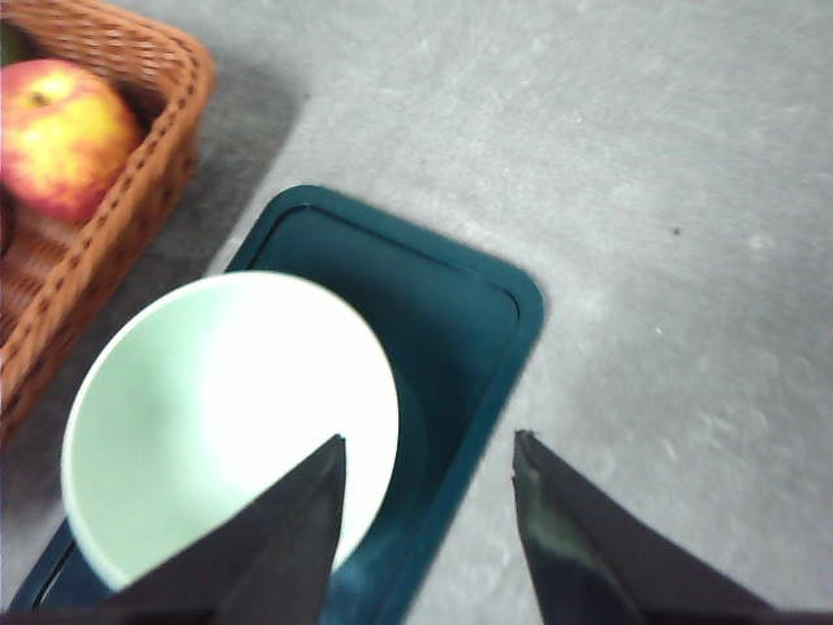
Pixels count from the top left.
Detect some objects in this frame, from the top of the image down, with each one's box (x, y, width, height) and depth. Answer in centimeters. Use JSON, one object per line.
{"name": "brown wicker basket", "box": [0, 0, 213, 447], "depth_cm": 25.4}
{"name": "dark teal tray", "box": [13, 186, 530, 438], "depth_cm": 29.4}
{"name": "light green bowl", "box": [61, 272, 337, 317], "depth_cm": 28.2}

